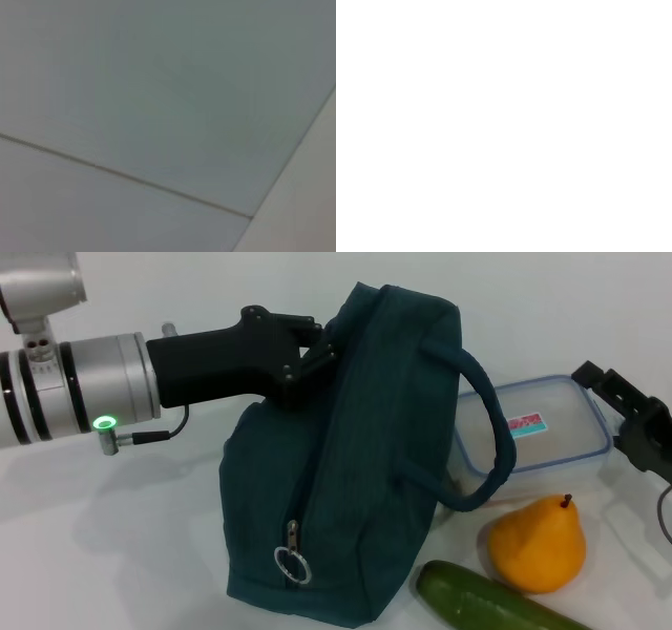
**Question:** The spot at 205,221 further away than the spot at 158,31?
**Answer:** Yes

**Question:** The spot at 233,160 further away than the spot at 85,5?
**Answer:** Yes

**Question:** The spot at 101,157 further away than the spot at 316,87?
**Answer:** Yes

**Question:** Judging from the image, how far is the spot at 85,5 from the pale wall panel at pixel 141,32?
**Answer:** 0.052 meters

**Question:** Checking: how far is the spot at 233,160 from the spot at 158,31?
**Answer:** 0.149 meters

